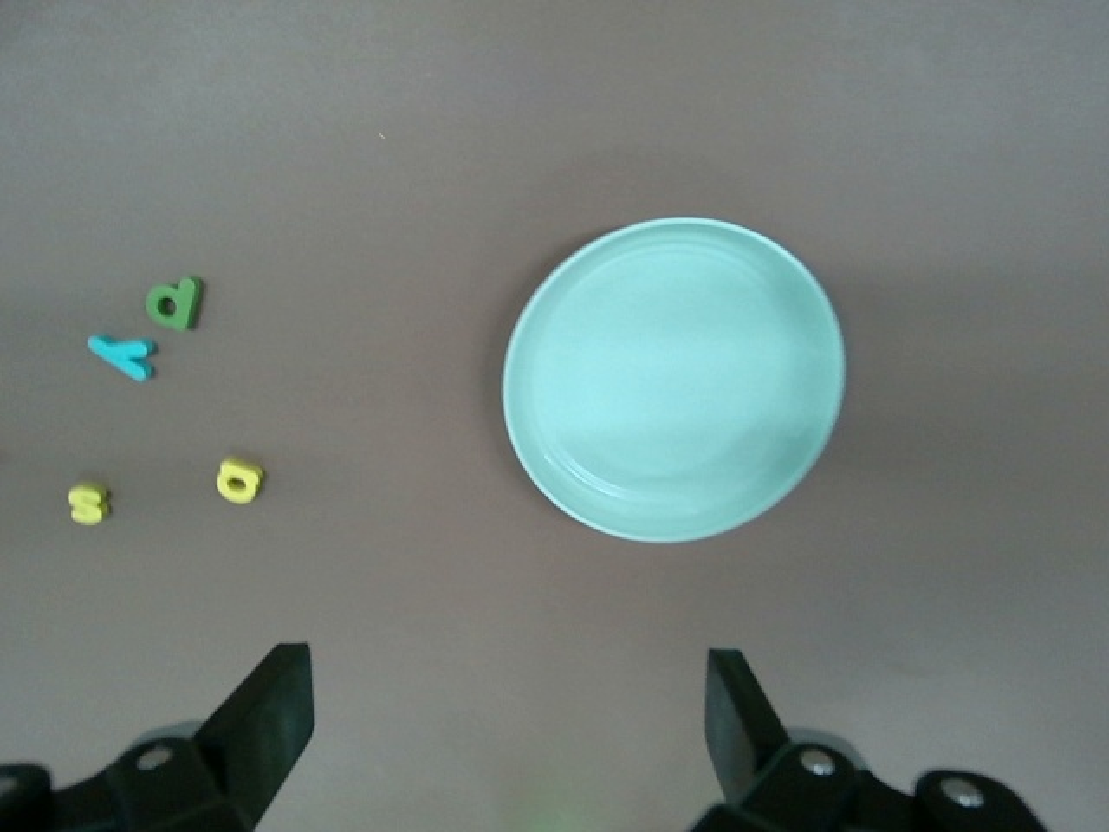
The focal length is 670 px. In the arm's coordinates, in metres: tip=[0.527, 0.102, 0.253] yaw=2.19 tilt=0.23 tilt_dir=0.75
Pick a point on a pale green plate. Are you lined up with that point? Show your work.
Pale green plate: pixel (674, 378)
Spot straight below the gripper: (522, 382)
Gap right in the picture ≈ 0.092 m
Gap up in the picture ≈ -0.003 m
Picture right, in the arm's axes = (cos(yaw), sin(yaw)) = (cos(2.19), sin(2.19)) = (-0.580, 0.814)
Picture up, in the arm's axes = (-sin(yaw), cos(yaw)) = (-0.814, -0.580)
Move = gap right × picture right + gap up × picture up = 0.092 × (-0.580, 0.814) + (-0.003) × (-0.814, -0.580) = (-0.051, 0.077) m
Goal = tip + move = (0.527, 0.102) + (-0.051, 0.077) = (0.476, 0.179) m
Distance to move = √((-0.051)² + 0.077²) = 0.092 m
Lined up (within 0.02 m)? 0.092 ≥ 0.02, so no
